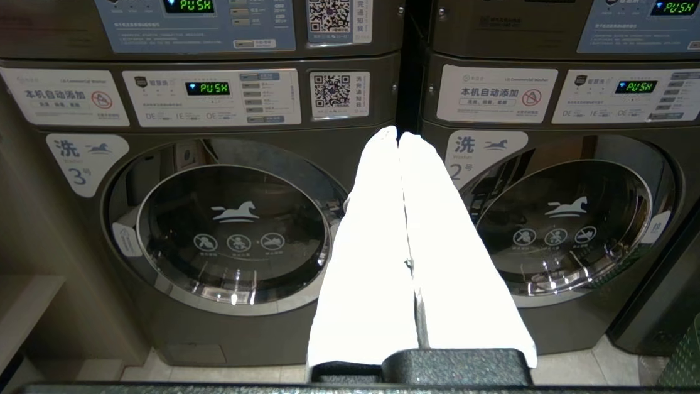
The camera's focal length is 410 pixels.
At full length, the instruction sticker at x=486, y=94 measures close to 19 centimetres.
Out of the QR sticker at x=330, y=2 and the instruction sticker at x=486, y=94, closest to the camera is the QR sticker.
